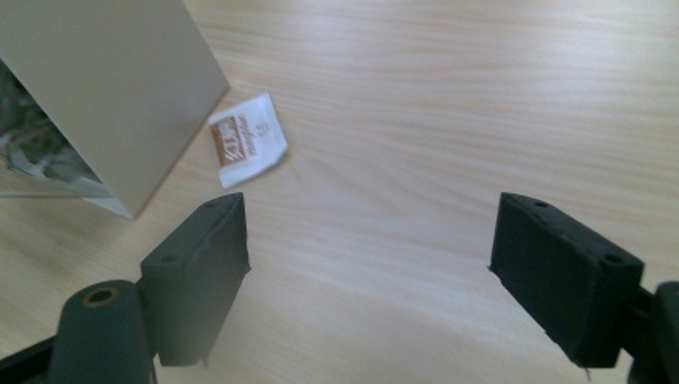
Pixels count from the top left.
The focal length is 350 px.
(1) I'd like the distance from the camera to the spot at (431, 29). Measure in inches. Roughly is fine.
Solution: ~11in.
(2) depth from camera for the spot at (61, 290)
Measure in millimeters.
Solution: ~213mm.
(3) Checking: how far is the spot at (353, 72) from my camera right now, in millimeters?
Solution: ~264mm.
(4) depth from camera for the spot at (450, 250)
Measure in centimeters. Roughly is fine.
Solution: ~19cm.
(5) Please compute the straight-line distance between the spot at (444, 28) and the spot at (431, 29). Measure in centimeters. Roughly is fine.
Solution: ~1cm.
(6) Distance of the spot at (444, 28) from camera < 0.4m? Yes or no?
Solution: Yes.
